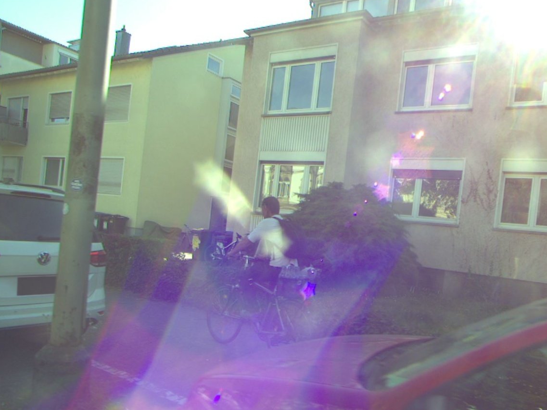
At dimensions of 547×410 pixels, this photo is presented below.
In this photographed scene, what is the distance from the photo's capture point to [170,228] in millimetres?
22507

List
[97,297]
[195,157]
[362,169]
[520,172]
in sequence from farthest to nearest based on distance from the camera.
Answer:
[195,157]
[362,169]
[520,172]
[97,297]

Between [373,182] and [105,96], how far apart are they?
37.2 ft

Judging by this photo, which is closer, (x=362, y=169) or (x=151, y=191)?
(x=362, y=169)

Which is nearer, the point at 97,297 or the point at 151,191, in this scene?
the point at 97,297

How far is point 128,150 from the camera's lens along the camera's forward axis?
21877mm

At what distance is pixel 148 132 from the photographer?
21479 millimetres

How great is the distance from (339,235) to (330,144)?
13.0ft

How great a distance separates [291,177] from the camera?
793 inches

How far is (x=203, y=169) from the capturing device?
78.7 ft

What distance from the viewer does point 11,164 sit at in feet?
93.0

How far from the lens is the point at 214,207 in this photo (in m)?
24.8

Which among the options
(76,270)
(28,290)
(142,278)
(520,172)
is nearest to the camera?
(76,270)

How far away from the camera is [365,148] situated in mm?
14657

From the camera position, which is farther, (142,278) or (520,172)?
(520,172)

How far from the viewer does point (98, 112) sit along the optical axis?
3.81 m

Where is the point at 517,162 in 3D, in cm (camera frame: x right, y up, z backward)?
(637, 108, -1186)

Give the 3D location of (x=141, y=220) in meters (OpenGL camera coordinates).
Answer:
(-5.63, -0.70, -21.33)

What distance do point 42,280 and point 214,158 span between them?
20.0 metres

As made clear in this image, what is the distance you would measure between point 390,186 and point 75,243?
11.5m

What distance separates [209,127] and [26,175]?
10.4 metres

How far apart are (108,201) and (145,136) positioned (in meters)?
3.42

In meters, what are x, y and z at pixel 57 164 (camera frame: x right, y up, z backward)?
(-10.82, 1.88, -25.76)
